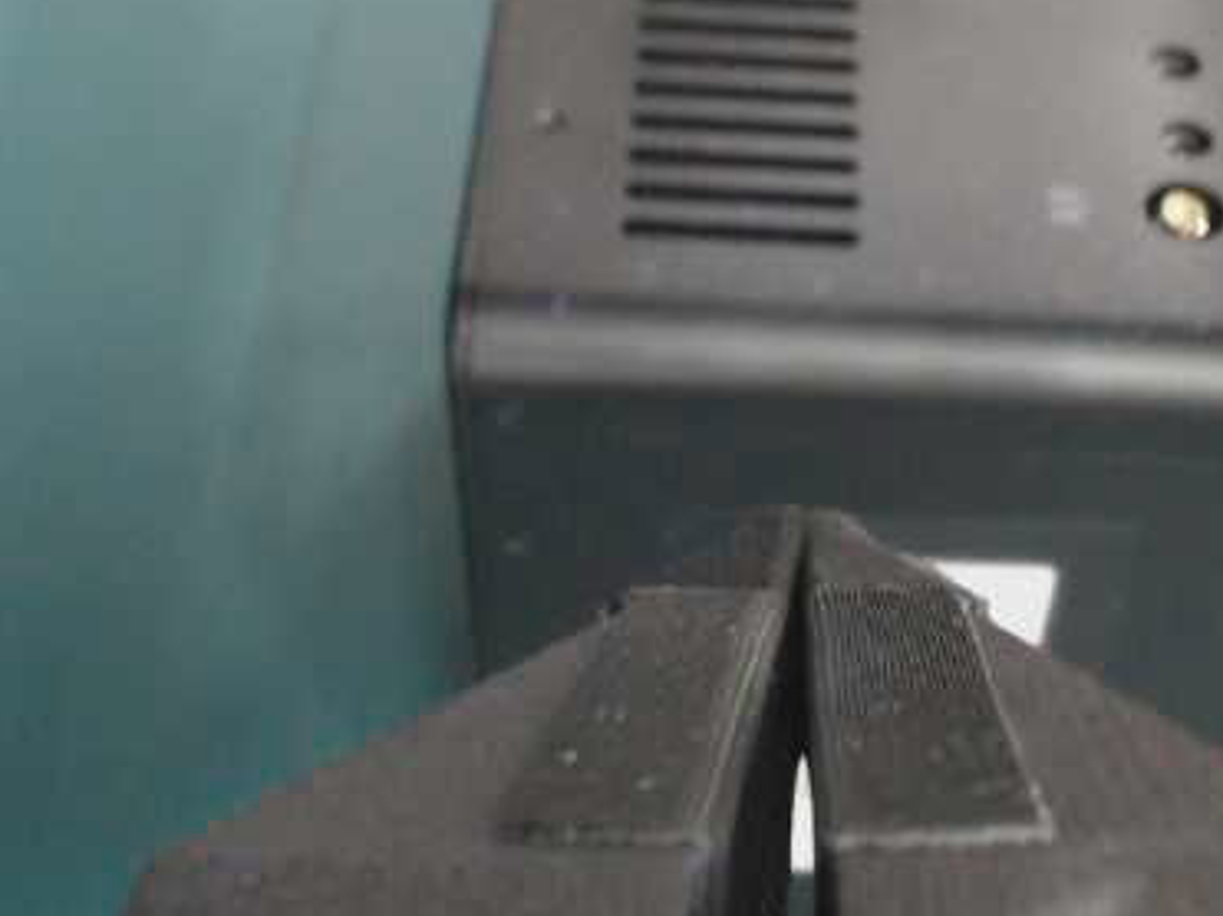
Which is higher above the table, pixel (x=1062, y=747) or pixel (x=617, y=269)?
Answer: Pixel (x=1062, y=747).
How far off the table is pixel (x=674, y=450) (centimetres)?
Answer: ~16.8cm.
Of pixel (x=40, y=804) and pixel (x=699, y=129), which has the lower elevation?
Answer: Pixel (x=40, y=804).
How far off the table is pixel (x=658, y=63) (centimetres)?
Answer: ~18.7cm.
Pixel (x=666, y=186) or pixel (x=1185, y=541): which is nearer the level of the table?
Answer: Pixel (x=1185, y=541).
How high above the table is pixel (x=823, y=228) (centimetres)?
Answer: ~18.7cm.
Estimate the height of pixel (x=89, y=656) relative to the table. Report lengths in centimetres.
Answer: ~0.0cm.
